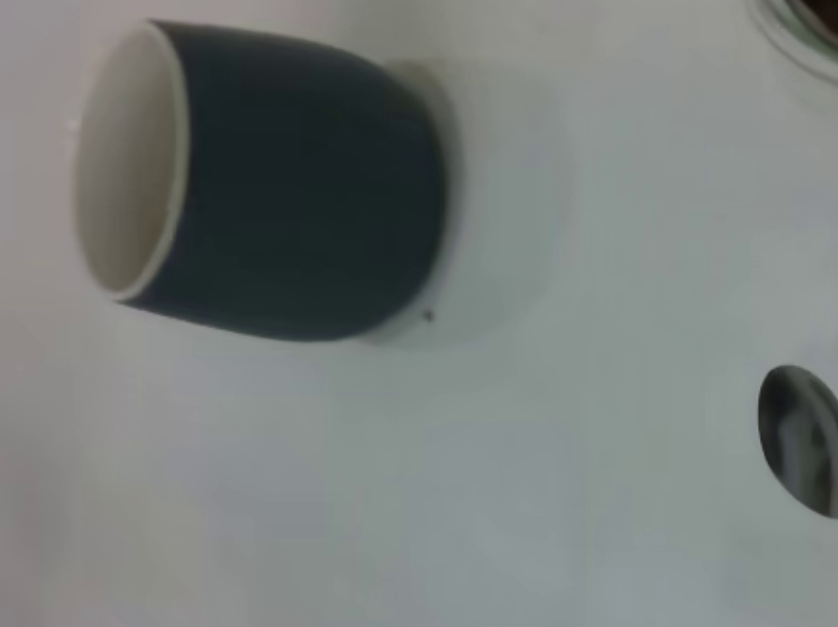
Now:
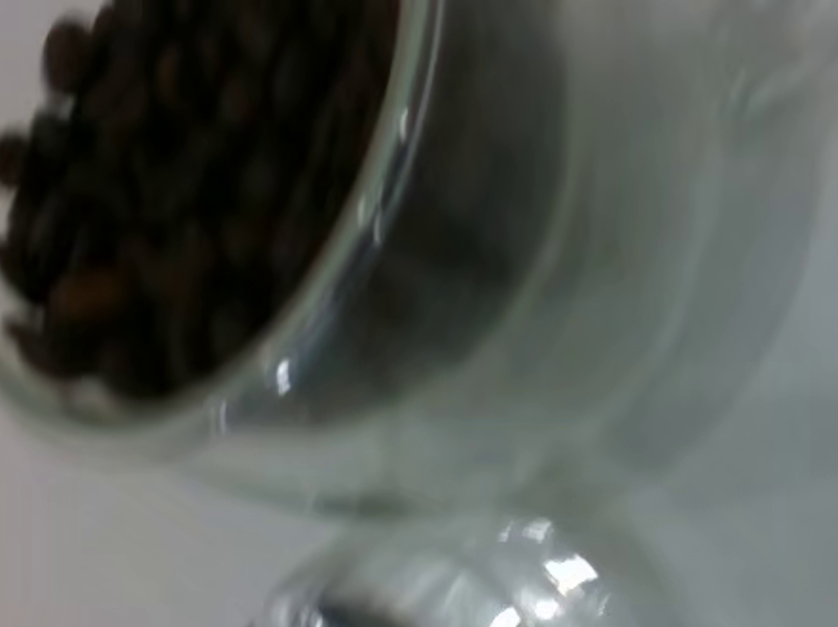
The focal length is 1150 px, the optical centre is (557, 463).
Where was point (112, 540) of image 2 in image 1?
[668, 206]
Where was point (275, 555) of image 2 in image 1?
[833, 220]
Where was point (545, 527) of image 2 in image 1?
out of view
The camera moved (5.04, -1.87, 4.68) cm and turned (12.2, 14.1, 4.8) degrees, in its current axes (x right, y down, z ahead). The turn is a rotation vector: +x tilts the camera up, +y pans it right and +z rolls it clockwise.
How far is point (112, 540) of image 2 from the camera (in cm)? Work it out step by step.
Match in image 1: (668, 206)
Lens distortion: small
Without the rotation = (668, 206) rotated by (-12.2, -14.1, -4.8) degrees = (372, 459)
Parallax in x = 372 − 112 = 260 px
Pixels from centre = 372 − 557 = -185 px
Depth = (focal length × move right − pixels from centre × move ahead) ÷ parallax = (1150 × 5.04 − (-185) × 4.68) ÷ 260 = (5796 − (-865.8)) ÷ 260 = 6661.8 ÷ 260 = 25.6 cm
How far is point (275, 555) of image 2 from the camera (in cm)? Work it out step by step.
Match in image 1: (833, 220)
Lens distortion: small
Without the rotation = (833, 220) rotated by (-12.2, -14.1, -4.8) degrees = (531, 463)
Parallax in x = 531 − 275 = 256 px
Pixels from centre = 531 − 557 = -26 px
Depth = (focal length × move right − pixels from centre × move ahead) ÷ parallax = (1150 × 5.04 − (-26) × 4.68) ÷ 256 = (5796 − (-121.68)) ÷ 256 = 5917.68 ÷ 256 = 23.1 cm
